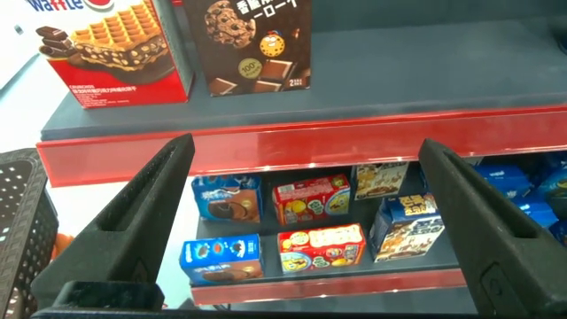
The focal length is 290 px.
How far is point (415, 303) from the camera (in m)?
0.546
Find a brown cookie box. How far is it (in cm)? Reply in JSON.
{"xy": [252, 40], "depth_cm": 21.2}
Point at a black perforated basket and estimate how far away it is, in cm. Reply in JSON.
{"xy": [21, 231], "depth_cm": 23.6}
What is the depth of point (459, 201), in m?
0.098
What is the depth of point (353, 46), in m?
0.297
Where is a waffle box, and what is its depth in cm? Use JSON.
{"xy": [116, 49], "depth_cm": 20.9}
